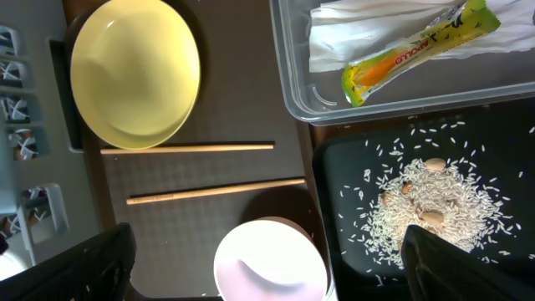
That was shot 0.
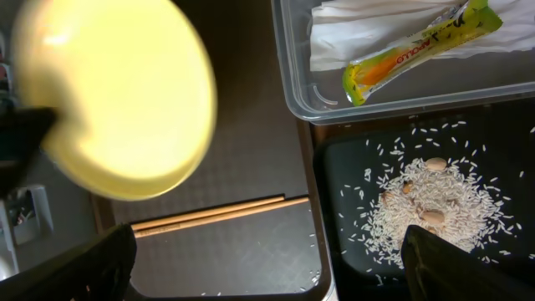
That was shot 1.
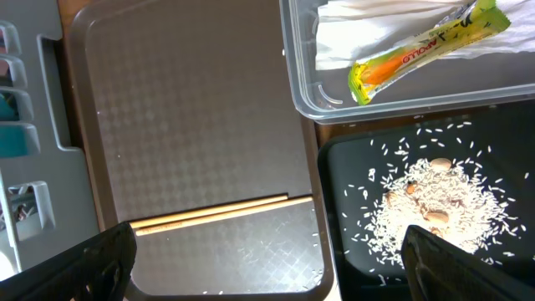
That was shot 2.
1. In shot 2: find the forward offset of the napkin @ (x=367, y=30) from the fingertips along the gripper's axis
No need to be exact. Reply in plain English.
Ignoring sideways offset, the napkin @ (x=367, y=30) is ahead of the fingertips along the gripper's pointing direction by 0.21 m.
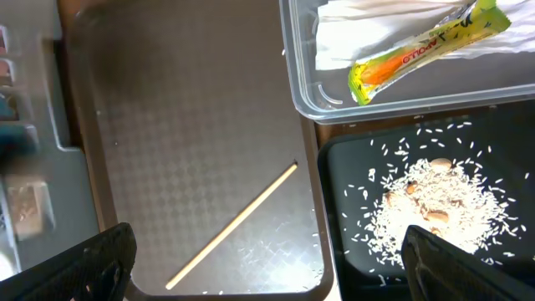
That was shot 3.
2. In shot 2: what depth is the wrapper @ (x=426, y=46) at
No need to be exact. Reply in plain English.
The wrapper @ (x=426, y=46) lies at roughly 0.24 m from the camera.
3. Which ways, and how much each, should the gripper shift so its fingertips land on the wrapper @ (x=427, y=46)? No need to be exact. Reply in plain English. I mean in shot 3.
For the tool tip to get to the wrapper @ (x=427, y=46), move it 0.15 m right, 0.06 m up and 0.19 m forward.
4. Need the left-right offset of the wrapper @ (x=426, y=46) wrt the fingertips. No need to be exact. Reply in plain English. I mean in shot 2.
Measured sideways from the fingers, the position of the wrapper @ (x=426, y=46) is 0.14 m right.
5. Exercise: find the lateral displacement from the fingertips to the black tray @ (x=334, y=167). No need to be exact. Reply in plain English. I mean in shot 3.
Measured sideways from the fingers, the position of the black tray @ (x=334, y=167) is 0.07 m right.
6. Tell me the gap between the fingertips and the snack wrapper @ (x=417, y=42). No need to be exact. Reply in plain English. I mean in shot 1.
Distance from the claw tips to the snack wrapper @ (x=417, y=42) is estimated at 0.24 m.
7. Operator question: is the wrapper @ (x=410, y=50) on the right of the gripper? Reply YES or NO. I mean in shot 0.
YES.
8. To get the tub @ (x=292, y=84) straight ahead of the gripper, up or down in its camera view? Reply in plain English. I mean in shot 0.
In the camera picture, the jaws need to travel toward the tub @ (x=292, y=84) by going up.
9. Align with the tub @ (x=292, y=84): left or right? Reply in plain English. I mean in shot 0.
Relative to the end effector, the tub @ (x=292, y=84) falls on the right.
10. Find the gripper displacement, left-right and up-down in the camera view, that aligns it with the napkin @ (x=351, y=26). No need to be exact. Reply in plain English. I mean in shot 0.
Pointing the fingers straight at the napkin @ (x=351, y=26) calls for a shift of 0.08 m right and 0.07 m up.
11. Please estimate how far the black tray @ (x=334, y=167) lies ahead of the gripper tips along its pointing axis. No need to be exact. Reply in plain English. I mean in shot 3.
Measured along the approach axis, the fingertips are short of the black tray @ (x=334, y=167) by 0.19 m.
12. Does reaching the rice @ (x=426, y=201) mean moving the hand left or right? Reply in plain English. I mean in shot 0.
To center on the rice @ (x=426, y=201), the arm must translate right.
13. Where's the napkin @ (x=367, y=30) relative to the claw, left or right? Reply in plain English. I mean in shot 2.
Compared with the jaws, the napkin @ (x=367, y=30) is off to the right.
